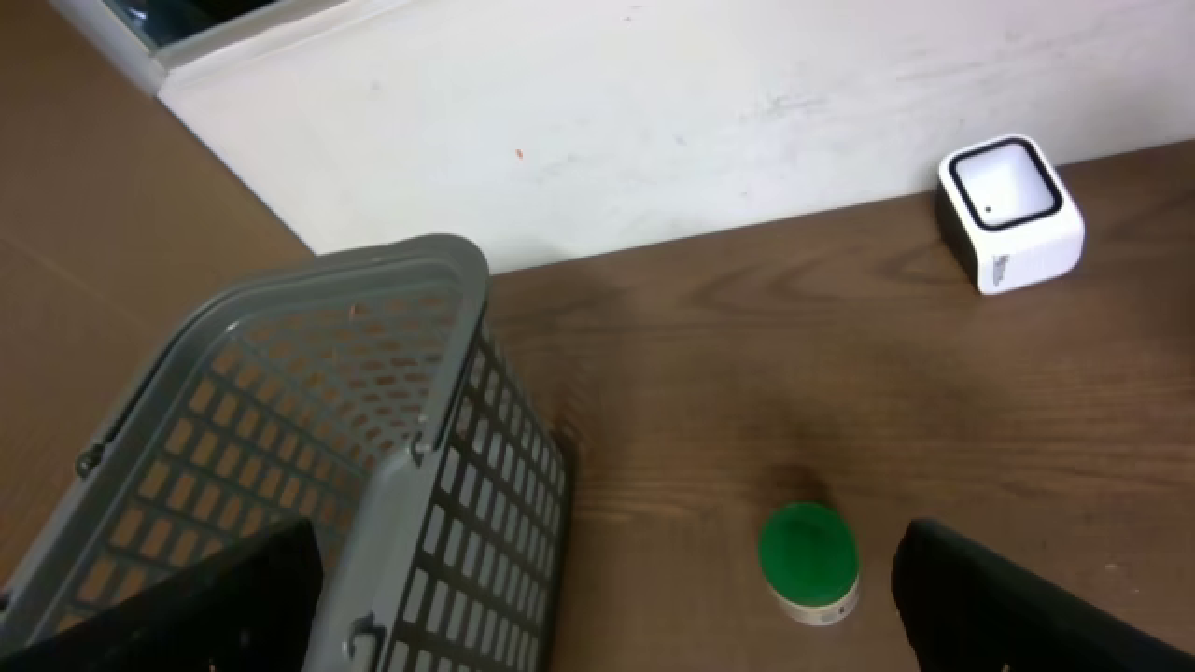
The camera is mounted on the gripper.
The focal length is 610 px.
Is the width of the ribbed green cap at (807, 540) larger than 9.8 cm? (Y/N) N
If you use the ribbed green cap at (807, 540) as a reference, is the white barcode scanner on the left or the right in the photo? right
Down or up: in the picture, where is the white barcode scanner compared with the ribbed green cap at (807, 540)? up
